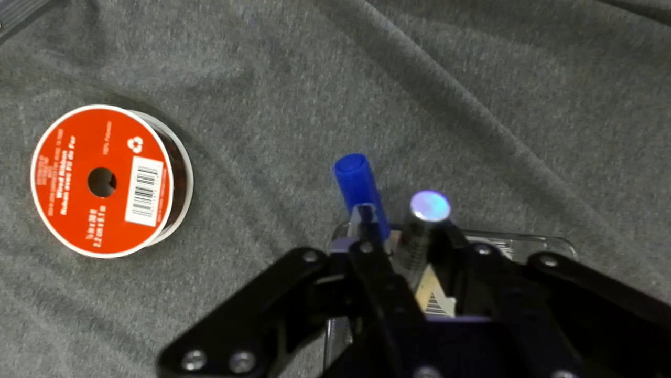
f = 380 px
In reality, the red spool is 106 mm wide.
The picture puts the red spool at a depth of 259 mm.
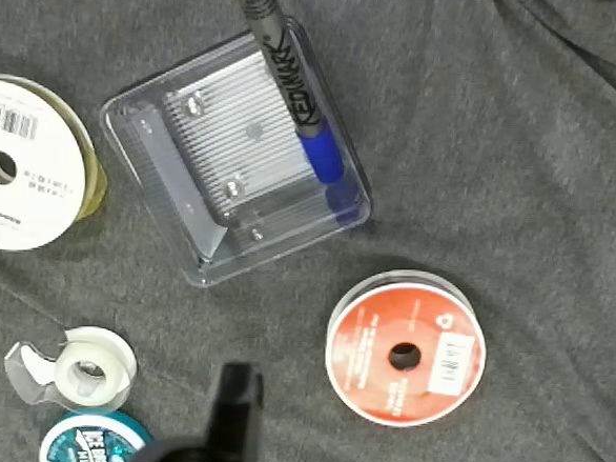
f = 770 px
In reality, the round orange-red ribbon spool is 103 mm wide.
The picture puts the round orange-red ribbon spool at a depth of 498 mm.
